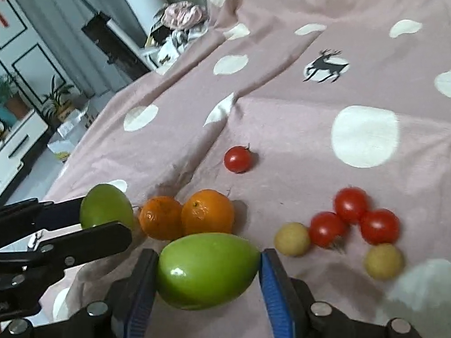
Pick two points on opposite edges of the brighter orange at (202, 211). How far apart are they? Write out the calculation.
Actual span ≈ 4.5 cm
Edge pixels: (181, 212), (234, 211)
Span in the image = √((234 - 181)² + (212 - 211)²) = 53 px
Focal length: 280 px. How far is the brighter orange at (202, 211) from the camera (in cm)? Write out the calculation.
Distance = focal length · actual span / span in the image = 280 · 4.5 / 53 = 23.8 cm
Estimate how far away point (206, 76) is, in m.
0.48
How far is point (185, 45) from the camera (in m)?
0.72
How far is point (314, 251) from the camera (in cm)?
20.1
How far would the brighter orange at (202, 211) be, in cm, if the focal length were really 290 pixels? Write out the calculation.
Distance = focal length · actual span / span in the image = 290 · 4.5 / 53 = 24.6 cm
